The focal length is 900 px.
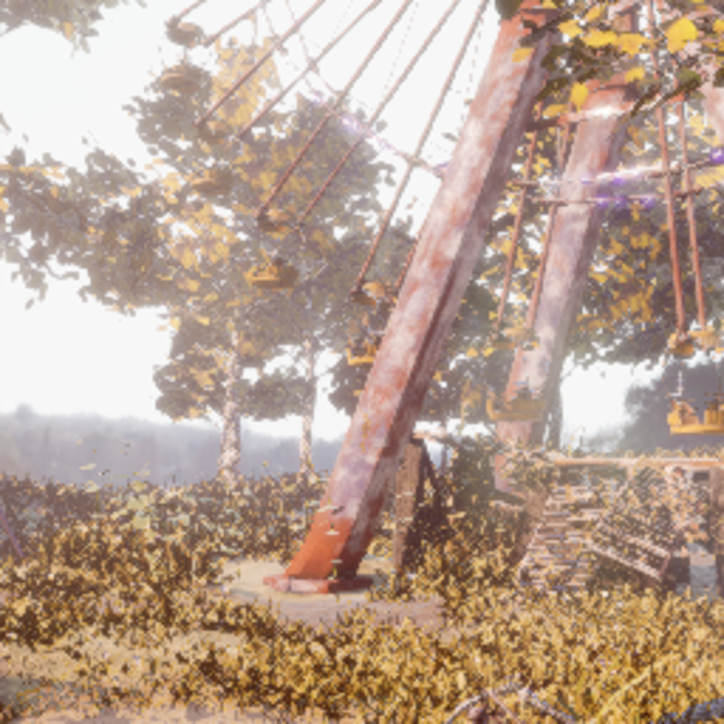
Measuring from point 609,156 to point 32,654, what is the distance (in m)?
21.9

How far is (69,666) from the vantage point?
14902 millimetres

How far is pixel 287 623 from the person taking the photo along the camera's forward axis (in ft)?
58.9

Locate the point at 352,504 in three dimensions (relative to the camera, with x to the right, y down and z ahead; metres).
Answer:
(-0.08, 3.42, 24.07)

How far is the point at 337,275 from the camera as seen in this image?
61.1m

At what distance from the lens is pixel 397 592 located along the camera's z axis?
20.7 metres

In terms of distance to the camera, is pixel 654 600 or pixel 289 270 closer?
pixel 654 600

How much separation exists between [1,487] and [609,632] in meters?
31.6

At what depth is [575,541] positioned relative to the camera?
21.5 metres

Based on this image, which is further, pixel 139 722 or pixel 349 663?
pixel 349 663

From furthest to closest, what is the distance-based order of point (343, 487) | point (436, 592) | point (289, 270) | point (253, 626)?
1. point (289, 270)
2. point (343, 487)
3. point (436, 592)
4. point (253, 626)

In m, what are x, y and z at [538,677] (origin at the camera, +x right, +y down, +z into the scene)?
(2.55, 4.24, 13.17)

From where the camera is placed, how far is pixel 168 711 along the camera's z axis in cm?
1386

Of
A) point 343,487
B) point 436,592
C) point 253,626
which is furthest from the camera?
point 343,487

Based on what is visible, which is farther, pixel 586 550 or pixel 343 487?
pixel 343 487

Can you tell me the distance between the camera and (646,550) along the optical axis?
72.0 ft

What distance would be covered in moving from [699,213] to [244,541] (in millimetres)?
22890

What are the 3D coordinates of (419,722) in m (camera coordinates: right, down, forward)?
(0.82, 4.34, 12.03)

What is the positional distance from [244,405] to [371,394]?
4811 centimetres

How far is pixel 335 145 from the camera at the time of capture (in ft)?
206

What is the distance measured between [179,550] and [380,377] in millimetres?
6295

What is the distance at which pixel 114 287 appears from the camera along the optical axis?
204 ft

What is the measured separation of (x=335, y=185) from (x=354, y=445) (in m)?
45.3
